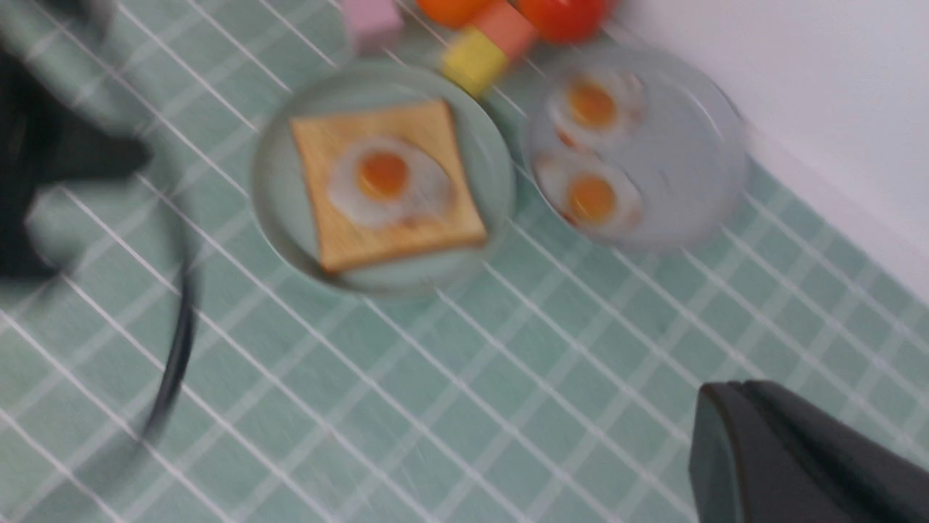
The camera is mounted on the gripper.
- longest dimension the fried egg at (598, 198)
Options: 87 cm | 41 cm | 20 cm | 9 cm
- 9 cm
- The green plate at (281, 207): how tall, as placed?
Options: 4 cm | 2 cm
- 2 cm
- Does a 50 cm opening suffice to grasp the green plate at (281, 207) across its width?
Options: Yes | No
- Yes
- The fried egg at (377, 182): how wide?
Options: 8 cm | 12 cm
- 8 cm
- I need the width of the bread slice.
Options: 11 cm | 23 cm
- 11 cm
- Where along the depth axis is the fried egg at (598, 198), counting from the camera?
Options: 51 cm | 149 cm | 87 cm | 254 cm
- 51 cm
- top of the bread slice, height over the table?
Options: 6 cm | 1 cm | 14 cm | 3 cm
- 3 cm
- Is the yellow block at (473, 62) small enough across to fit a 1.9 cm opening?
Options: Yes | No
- No
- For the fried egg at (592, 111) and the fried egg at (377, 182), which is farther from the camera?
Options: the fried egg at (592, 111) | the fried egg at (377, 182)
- the fried egg at (592, 111)
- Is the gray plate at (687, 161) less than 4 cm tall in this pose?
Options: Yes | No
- Yes
